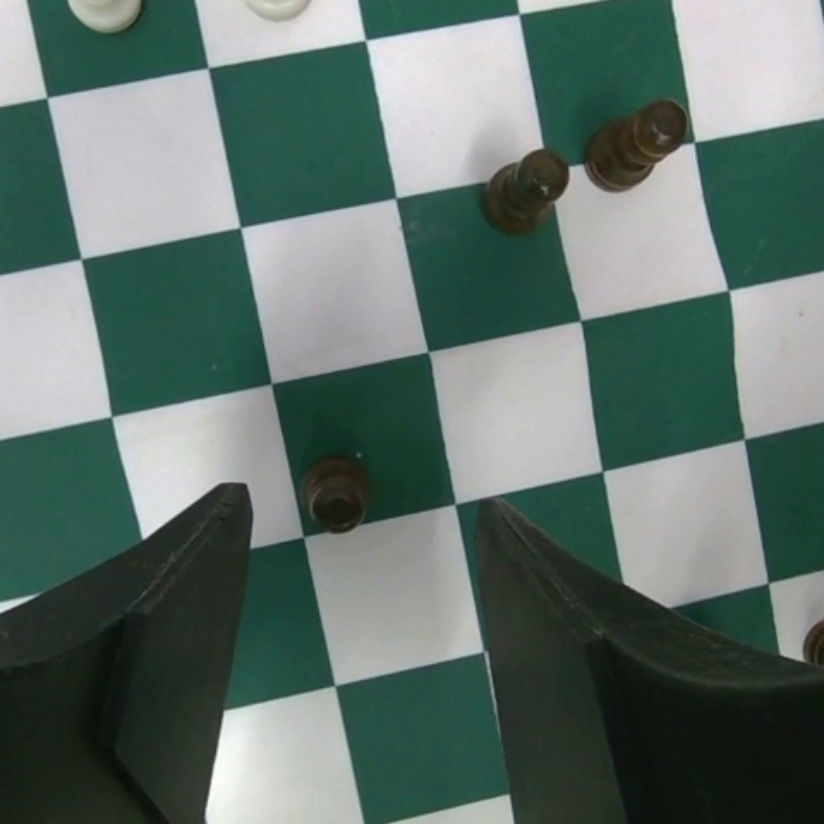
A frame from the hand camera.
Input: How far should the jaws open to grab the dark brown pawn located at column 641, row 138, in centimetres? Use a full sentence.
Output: The breadth of the dark brown pawn located at column 641, row 138 is about 1.3 cm.
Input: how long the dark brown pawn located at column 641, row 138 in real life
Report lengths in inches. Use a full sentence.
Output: Taking its longest dimension, the dark brown pawn located at column 641, row 138 measures about 1.0 in.
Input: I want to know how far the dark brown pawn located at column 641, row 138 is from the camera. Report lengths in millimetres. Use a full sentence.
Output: Looking through the camera, the dark brown pawn located at column 641, row 138 is about 153 mm away.
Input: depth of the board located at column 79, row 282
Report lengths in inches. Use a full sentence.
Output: The z-distance from the camera to the board located at column 79, row 282 is 6.6 in.
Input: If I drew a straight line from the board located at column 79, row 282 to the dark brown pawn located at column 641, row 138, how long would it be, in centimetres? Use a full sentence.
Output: The board located at column 79, row 282 and the dark brown pawn located at column 641, row 138 sit about 12.7 cm from each other.
